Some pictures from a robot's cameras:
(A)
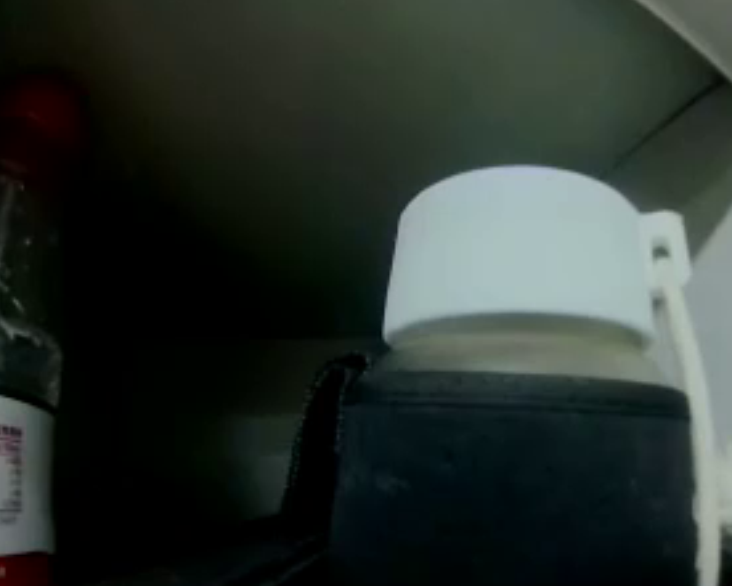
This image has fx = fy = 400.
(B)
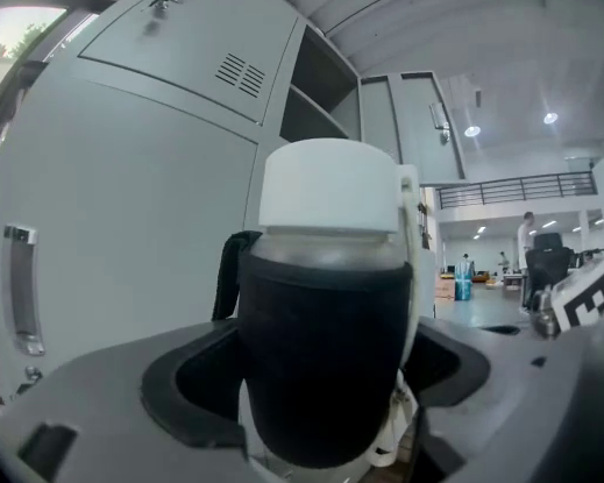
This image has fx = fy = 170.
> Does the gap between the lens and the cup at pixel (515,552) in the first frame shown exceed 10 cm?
No.
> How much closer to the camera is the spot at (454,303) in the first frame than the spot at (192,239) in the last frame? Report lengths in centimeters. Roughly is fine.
8 cm.
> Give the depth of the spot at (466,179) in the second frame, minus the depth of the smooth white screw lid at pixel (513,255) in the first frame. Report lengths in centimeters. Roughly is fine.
21 cm.
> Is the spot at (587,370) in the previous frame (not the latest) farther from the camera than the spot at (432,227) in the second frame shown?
No.
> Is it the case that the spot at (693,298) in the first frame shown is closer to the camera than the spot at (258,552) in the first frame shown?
No.
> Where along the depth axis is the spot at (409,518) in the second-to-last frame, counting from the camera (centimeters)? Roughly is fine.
7 cm.
